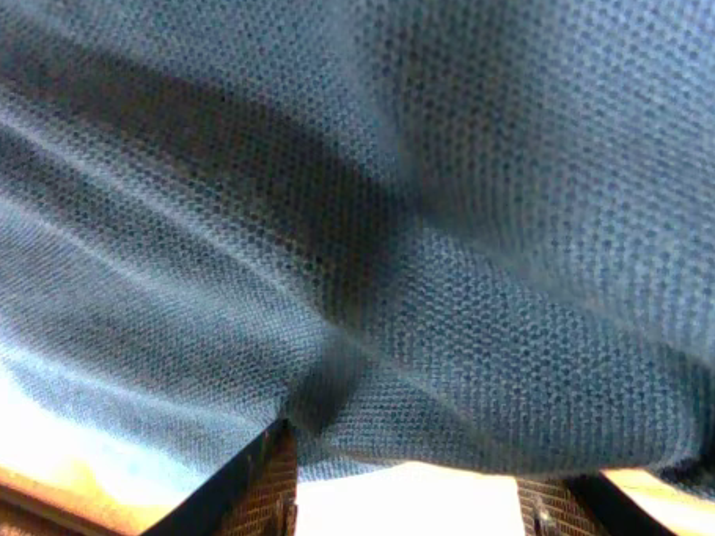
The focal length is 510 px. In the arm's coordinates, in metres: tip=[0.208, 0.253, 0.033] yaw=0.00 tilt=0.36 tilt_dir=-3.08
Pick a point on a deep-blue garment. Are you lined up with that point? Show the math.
Deep-blue garment: pixel (250, 178)
Where the gripper would land: (416, 445)
Gap right in the image ≈ -0.026 m
Gap up in the image ≈ 0.049 m
Image right, in the arm's axes = (cos(yaw), sin(yaw)) = (cos(0.00), sin(0.00)) = (1.000, 0.000)
Image up, in the arm's axes = (-sin(yaw), cos(yaw)) = (0.000, 1.000)
Move = gap right × image right + gap up × image up = -0.026 × (1.000, 0.000) + 0.049 × (0.000, 1.000) = (-0.026, 0.049) m
New position = tip + move = (0.208, 0.253) + (-0.026, 0.049) = (0.182, 0.302) m
Length of the move = √((-0.026)² + 0.049²) = 0.055 m
Lined up (within 0.02 m)? 0.055 ≥ 0.02, so no
